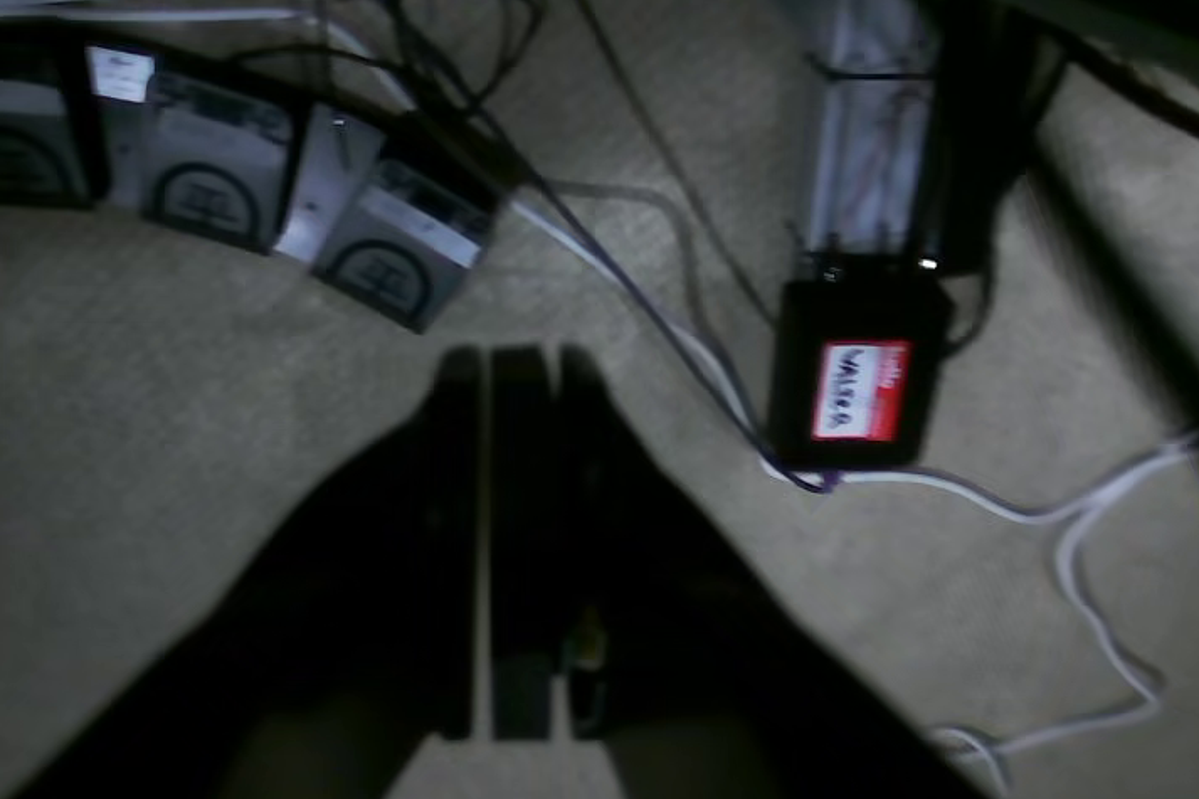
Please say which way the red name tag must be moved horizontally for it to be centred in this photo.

left

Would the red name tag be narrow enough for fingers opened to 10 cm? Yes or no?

yes

